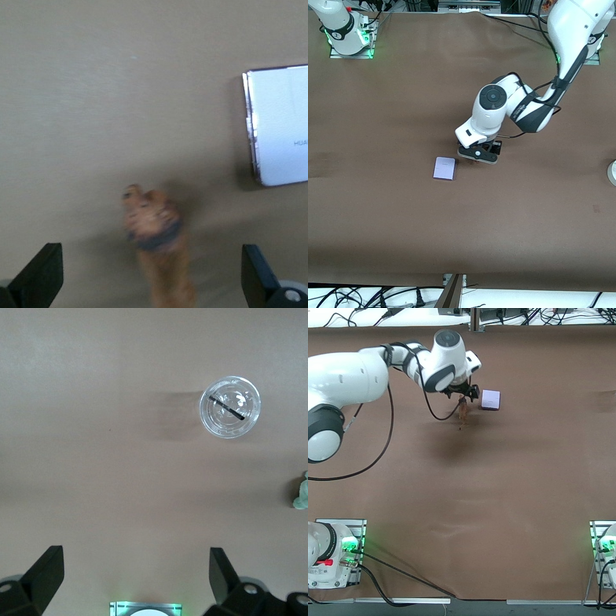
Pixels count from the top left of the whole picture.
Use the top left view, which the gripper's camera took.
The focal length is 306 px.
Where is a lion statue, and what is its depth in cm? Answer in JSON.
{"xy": [158, 259], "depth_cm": 18.8}
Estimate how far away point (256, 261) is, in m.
0.129
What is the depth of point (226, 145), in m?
0.237
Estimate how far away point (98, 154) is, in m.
0.232
